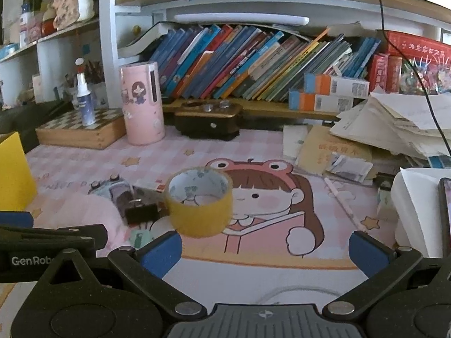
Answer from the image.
How much jaw opening does the tape roll require, in millimetres? 75
What is the distance between the camera and the pink cylinder, in millimetres? 443
